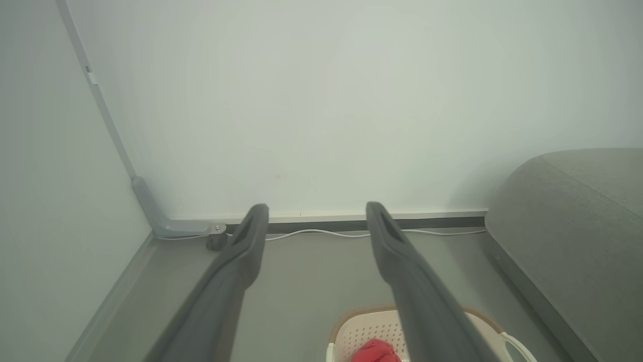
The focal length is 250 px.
Depth to pixel (248, 157), please. In centimetres, please.
Answer: Measured from the camera, pixel (248, 157) is 65.6 cm away.
Compute the norm of the vector from pixel (113, 300) to pixel (92, 332). In centimetres, please.
Answer: The distance of pixel (113, 300) from pixel (92, 332) is about 8.0 cm.
How far from the camera would you say pixel (335, 340) is in centimetres?
Answer: The depth at pixel (335, 340) is 38.4 cm.
Next: pixel (92, 332) or pixel (398, 183), which is closer to the camera?
Answer: Of the two, pixel (92, 332) and pixel (398, 183), the one nearest the camera is pixel (92, 332).
Estimate the true distance between pixel (412, 145) and pixel (335, 340). In centimetres, please.
Answer: From pixel (412, 145) to pixel (335, 340) it is 50.4 cm.
Compute the depth of pixel (412, 145) in camera coordinates. In centimetres, please.
Answer: The depth of pixel (412, 145) is 65.9 cm.
